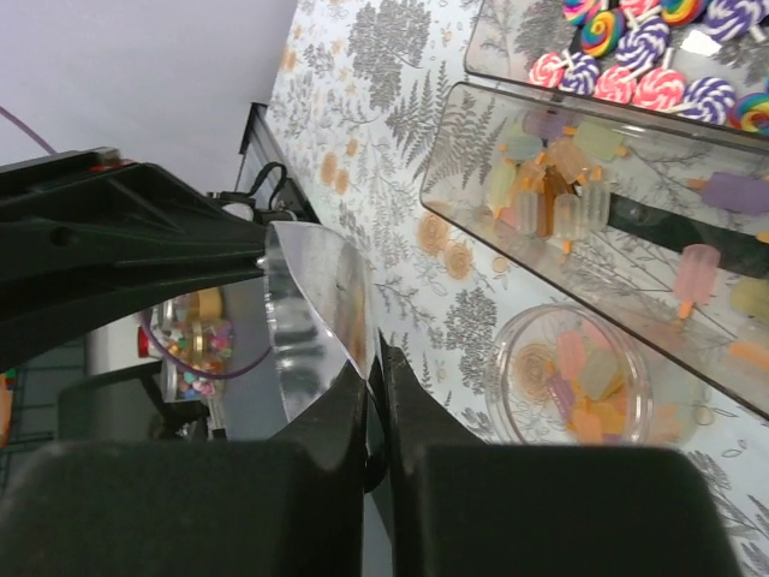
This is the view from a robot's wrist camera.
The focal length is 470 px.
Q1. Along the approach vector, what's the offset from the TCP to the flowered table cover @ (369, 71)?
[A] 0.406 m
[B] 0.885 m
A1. A

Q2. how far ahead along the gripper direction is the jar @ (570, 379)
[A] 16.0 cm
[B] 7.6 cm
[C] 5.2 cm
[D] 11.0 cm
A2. C

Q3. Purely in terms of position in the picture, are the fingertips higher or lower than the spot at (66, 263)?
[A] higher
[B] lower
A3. B

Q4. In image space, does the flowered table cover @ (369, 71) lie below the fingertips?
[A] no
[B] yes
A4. A

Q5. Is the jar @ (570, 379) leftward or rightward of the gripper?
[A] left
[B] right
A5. B

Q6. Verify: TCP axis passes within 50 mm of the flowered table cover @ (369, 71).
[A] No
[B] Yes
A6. A

